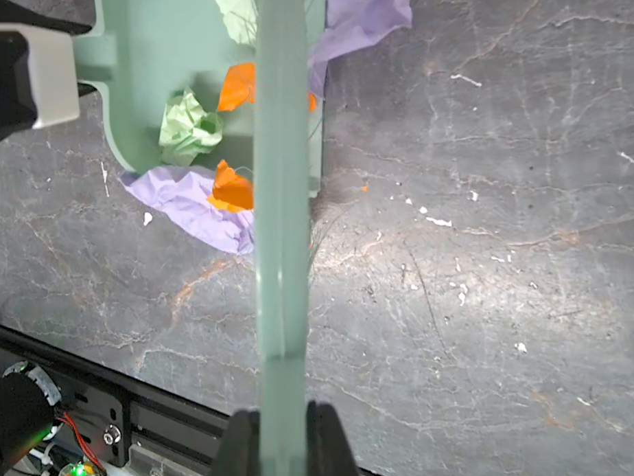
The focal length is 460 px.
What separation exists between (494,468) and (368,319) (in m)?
0.11

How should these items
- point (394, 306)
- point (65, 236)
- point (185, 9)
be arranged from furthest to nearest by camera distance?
point (65, 236)
point (394, 306)
point (185, 9)

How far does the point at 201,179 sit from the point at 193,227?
4.5cm

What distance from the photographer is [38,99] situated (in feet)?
0.48

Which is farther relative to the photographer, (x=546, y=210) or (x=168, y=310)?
(x=168, y=310)

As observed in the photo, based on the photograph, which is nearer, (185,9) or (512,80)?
(512,80)

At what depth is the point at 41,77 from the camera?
14.6 cm

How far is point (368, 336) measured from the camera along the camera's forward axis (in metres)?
0.31

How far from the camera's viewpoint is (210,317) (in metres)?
0.34

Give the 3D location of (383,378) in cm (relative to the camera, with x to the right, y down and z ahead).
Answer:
(4.0, 8.1, 31.3)

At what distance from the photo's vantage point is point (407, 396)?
0.31 m

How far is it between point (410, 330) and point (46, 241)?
302mm

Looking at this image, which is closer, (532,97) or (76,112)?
(76,112)

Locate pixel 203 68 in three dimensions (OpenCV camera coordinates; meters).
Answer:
(-0.070, -0.098, 0.268)

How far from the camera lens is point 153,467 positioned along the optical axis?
16.16 inches

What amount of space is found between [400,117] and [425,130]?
15mm

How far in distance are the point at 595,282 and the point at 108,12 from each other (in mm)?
292

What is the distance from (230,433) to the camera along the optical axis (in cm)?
8.8

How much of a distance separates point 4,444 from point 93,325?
0.10 metres

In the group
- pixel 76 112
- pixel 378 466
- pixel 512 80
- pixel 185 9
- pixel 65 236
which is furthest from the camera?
pixel 65 236

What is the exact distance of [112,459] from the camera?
0.42 m

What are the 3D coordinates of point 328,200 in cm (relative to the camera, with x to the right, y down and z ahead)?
(0.6, -2.3, 28.4)

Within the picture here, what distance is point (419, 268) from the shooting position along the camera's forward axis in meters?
0.28
